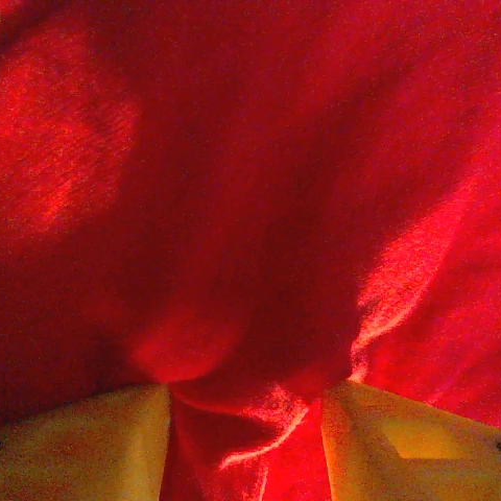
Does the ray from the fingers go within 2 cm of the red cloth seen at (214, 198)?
no
